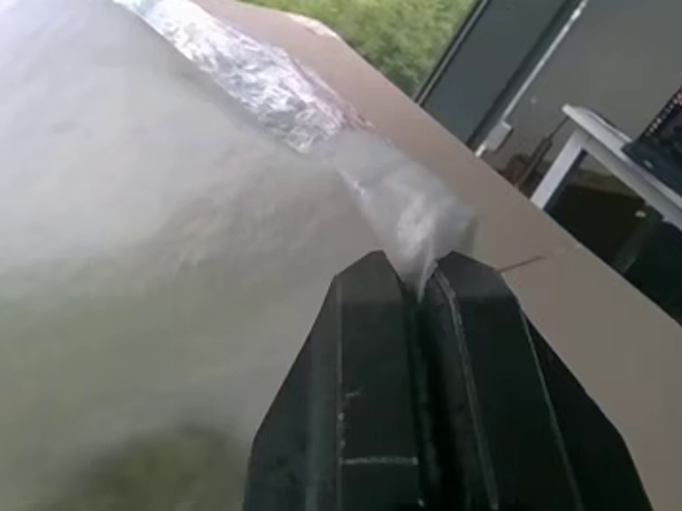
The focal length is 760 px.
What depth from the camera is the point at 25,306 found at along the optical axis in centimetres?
10.3

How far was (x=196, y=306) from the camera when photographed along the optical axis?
0.340ft

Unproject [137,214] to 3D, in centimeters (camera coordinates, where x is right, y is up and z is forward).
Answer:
(-2.7, 0.6, 10.3)

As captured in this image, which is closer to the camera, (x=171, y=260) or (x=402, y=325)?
(x=402, y=325)

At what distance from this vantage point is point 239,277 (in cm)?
10.3

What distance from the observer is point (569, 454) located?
64mm

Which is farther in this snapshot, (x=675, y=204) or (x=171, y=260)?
(x=675, y=204)

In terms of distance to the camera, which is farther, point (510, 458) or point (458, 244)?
point (458, 244)

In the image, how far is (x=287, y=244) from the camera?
0.103 m

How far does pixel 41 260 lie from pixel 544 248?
0.604m

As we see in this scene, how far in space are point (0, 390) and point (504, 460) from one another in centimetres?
7.5

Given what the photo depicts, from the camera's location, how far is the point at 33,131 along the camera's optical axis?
107 mm

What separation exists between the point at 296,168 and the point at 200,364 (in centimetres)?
3.1

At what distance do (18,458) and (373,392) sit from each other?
0.228 feet

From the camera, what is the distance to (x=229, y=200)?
104 mm

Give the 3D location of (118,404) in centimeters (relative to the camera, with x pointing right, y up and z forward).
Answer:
(-3.2, -2.1, 10.8)

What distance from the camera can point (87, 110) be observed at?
0.109 metres

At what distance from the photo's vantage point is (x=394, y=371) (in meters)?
0.068

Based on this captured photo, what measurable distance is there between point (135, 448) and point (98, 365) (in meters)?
0.015

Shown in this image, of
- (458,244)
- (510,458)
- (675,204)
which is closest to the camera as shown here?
(510,458)

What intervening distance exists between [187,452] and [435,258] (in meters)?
0.050

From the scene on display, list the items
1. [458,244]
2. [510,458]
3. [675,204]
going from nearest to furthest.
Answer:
[510,458] → [458,244] → [675,204]

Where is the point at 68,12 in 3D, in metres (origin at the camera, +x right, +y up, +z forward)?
(-0.043, 0.039, 0.119)
